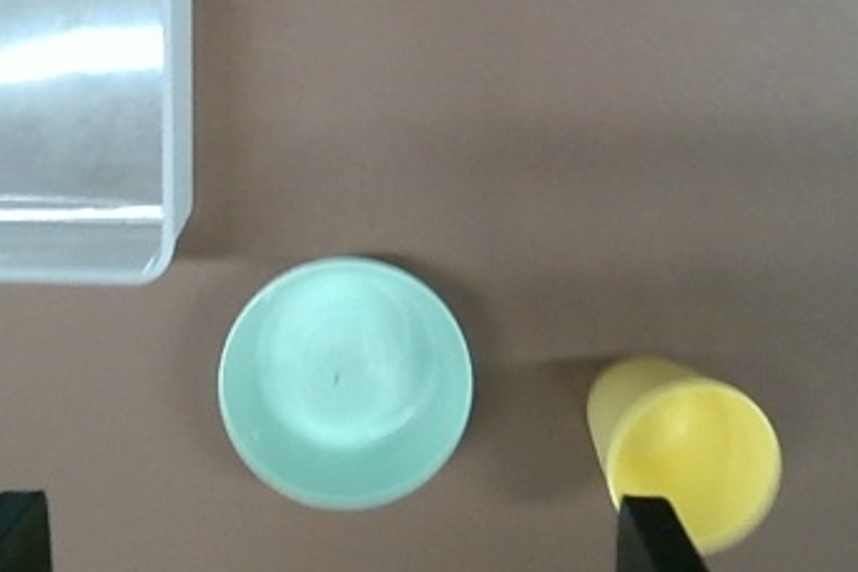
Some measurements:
Swiping the yellow cup toward the gripper: right or left, from the camera's view? Left.
To approach the yellow cup from its side facing toward the gripper, should you come in from the left or right, in the camera's view? Left.
